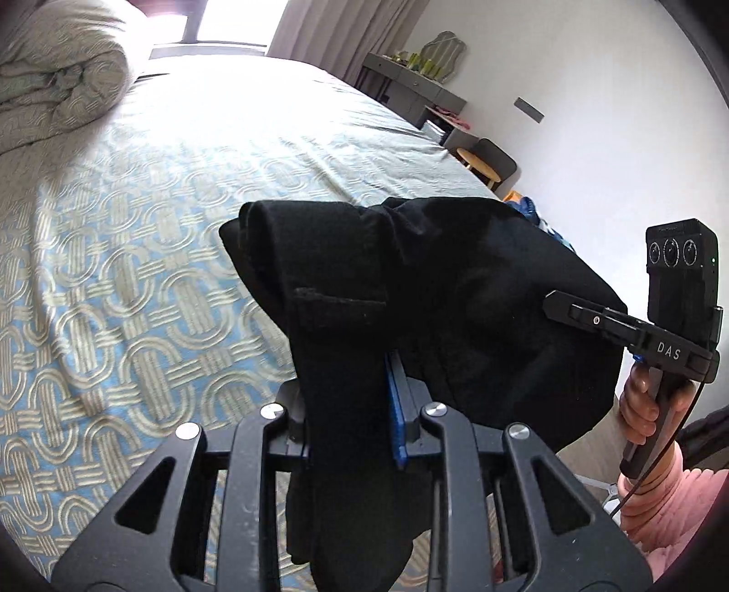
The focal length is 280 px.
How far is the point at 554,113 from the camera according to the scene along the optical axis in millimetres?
1331

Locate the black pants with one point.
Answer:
(410, 283)

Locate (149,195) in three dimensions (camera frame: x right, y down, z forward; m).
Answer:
(-0.271, -0.126, 0.285)

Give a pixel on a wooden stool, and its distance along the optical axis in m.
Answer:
(479,164), 1.710 m

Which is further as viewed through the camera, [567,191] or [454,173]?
[567,191]

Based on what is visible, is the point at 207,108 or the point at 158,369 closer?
the point at 158,369

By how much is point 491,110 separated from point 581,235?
121.7 cm

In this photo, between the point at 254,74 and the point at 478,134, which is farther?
the point at 478,134

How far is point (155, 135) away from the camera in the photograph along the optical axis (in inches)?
14.13

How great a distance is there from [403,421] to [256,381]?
17.4cm

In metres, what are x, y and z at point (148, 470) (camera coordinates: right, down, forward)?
(-0.055, 0.048, 0.049)

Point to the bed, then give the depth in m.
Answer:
(160, 237), 0.260 m

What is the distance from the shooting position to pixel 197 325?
0.740 feet

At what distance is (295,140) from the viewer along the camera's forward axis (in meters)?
0.498

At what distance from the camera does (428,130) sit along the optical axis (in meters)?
1.805

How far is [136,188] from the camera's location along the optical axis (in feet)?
0.927

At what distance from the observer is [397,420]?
8.0cm

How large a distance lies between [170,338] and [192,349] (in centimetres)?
2.4

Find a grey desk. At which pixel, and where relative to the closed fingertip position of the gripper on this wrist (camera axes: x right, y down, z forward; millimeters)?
[415,87], offset (544, -1835, 1839)

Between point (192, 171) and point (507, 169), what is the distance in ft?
7.058

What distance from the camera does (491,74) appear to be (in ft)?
5.242
